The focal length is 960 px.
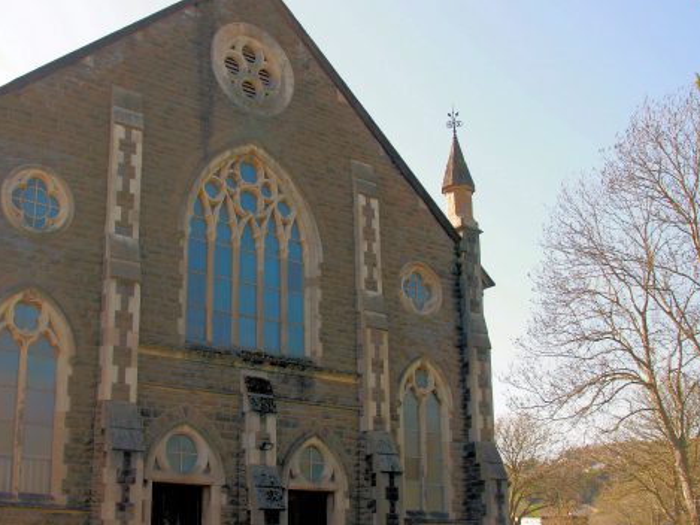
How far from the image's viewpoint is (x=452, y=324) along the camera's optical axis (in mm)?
23760

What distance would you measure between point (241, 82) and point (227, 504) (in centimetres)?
922

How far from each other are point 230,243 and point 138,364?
3.69 metres

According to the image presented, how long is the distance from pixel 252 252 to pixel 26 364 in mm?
5673

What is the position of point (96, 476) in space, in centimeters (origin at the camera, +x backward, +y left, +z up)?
(-1647, 444, -375)

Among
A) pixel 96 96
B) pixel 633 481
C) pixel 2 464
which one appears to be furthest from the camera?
pixel 633 481

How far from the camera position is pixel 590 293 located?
99.0 feet

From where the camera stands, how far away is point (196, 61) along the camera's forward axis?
20494 millimetres

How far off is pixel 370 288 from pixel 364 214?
182 cm

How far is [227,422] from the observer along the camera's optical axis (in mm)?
18603

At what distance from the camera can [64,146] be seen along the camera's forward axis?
18.0 m

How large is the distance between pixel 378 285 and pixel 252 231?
11.0ft

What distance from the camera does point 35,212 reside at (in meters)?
17.4

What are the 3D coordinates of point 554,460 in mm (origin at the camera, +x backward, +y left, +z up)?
(-44466, -9298, -9037)

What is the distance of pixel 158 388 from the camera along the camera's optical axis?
58.5 ft

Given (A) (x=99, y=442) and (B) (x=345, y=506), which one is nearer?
(A) (x=99, y=442)

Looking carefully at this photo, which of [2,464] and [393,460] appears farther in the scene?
[393,460]

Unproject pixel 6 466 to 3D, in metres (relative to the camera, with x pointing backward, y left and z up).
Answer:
(-15.95, 5.86, -3.48)

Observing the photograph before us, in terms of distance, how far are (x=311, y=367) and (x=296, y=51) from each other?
7598 mm

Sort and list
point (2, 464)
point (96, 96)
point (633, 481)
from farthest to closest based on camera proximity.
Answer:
point (633, 481), point (96, 96), point (2, 464)

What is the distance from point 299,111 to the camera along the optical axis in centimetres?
2221

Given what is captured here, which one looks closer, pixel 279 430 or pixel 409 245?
pixel 279 430

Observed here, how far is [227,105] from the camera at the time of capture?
20749mm
